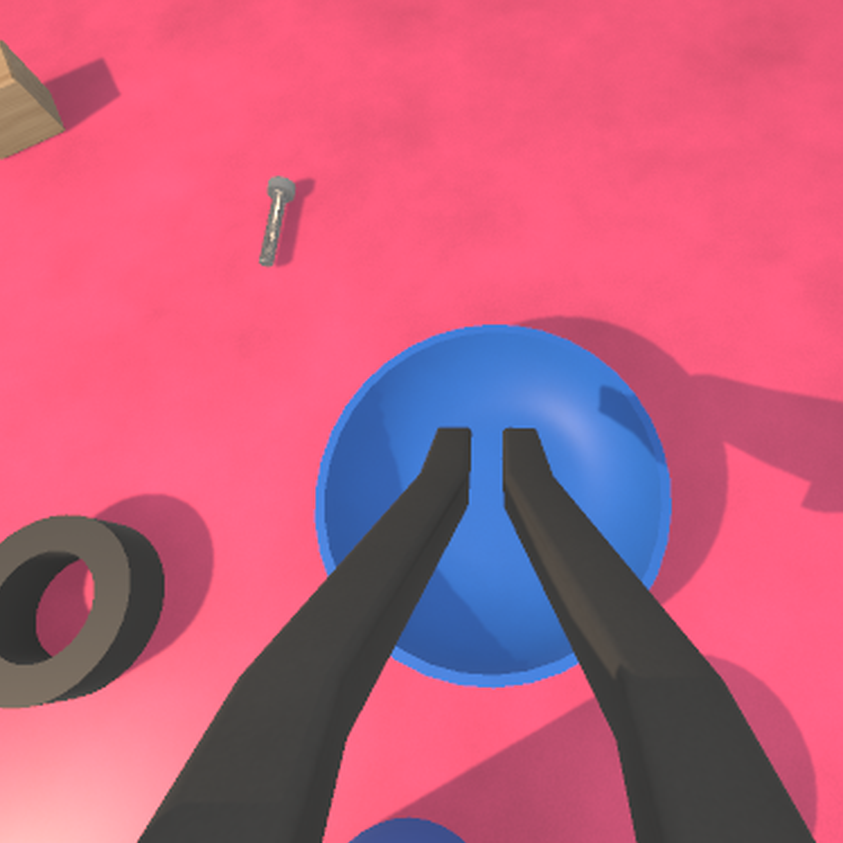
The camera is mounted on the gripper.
What side-to-side motion aligns the claw with the bowl located at (485, 562)? Answer: Left 0.001 m.
up or down, tool frame, gripper line to the bolt located at (276, 215), how far Answer: Up 0.043 m.
0.01 m forward along the gripper axis — would that still leave it short of the roll of tape located at (14, 598)? Answer: Yes.
